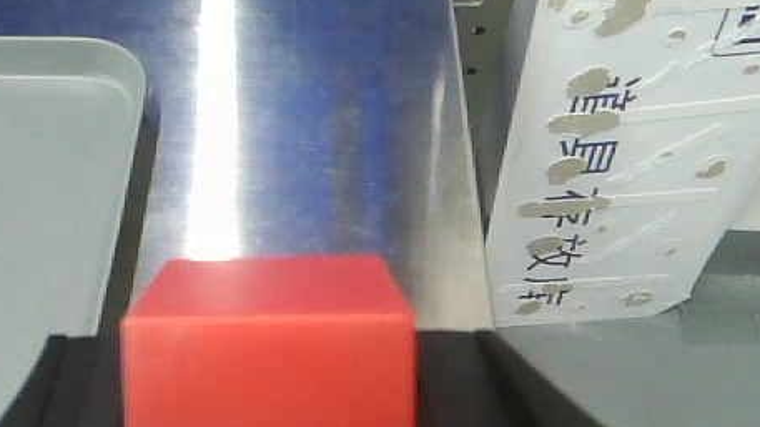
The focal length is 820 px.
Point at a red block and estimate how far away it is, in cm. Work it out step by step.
Location: (266, 368)
Endpoints: (125, 424), (413, 424)
Apparent span = 413 - 125 = 288 px
Actual span ≈ 3.2 cm
Depth = focal length × actual span / apparent span = 820 × 3.2 / 288 = 9.1 cm
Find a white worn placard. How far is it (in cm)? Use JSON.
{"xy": [656, 107], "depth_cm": 84.5}
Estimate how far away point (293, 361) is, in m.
0.092
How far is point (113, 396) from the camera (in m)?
0.099
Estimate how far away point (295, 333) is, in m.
0.092
